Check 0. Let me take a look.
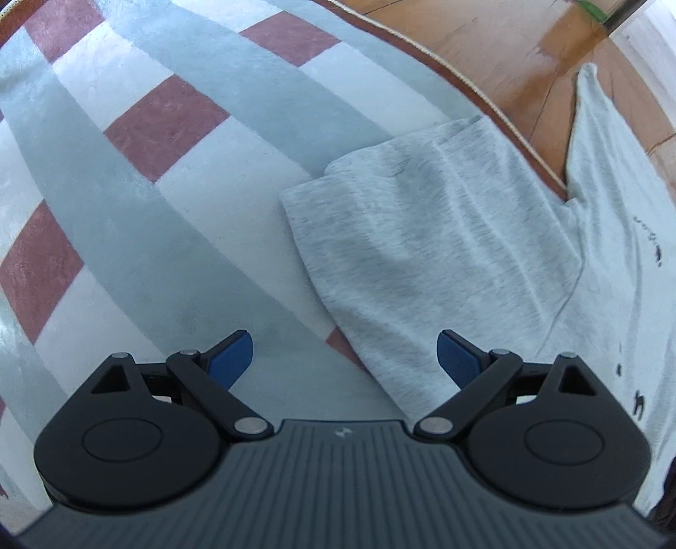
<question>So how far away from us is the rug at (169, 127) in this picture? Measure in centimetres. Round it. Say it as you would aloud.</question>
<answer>seventeen centimetres</answer>
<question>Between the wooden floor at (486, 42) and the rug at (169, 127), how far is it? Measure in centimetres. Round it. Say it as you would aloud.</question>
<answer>thirty centimetres</answer>
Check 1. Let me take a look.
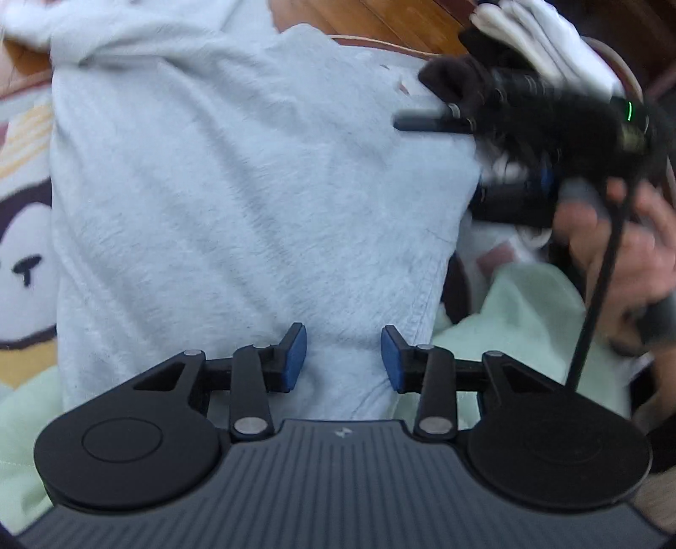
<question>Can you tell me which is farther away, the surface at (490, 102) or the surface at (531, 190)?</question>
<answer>the surface at (531, 190)</answer>
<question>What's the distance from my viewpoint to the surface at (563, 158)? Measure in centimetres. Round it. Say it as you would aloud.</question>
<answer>fifteen centimetres</answer>
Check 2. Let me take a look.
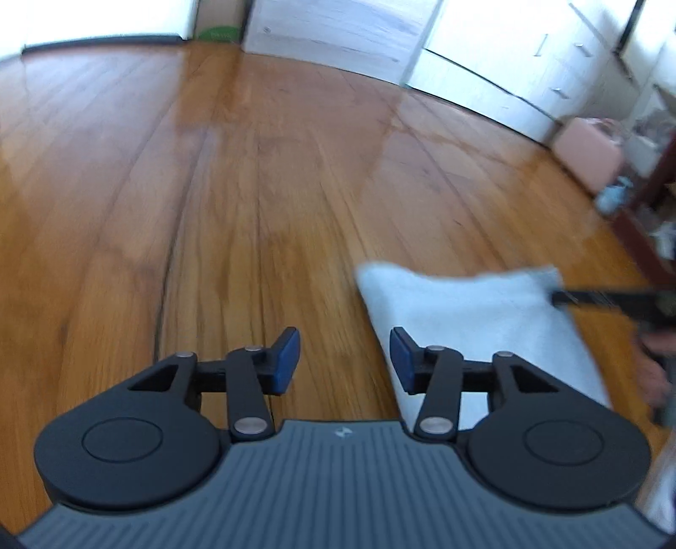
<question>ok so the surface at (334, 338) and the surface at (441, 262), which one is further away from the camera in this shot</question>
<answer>the surface at (441, 262)</answer>
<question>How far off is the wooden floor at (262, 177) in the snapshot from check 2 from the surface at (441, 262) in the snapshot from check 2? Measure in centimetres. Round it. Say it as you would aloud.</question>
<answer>nineteen centimetres</answer>
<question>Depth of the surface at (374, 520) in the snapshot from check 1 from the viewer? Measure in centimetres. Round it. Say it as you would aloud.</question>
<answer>four centimetres</answer>
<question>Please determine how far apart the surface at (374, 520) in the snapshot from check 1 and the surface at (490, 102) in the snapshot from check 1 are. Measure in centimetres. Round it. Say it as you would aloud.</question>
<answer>nineteen centimetres</answer>
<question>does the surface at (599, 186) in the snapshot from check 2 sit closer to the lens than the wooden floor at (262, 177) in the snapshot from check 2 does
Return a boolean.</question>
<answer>false</answer>
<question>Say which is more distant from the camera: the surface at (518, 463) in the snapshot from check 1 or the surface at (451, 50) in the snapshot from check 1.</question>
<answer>the surface at (451, 50) in the snapshot from check 1</answer>
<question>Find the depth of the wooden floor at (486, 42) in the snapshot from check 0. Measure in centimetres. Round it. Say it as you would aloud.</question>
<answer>twenty-three centimetres</answer>
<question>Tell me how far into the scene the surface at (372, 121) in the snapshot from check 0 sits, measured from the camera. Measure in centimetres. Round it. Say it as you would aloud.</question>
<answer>twenty centimetres</answer>
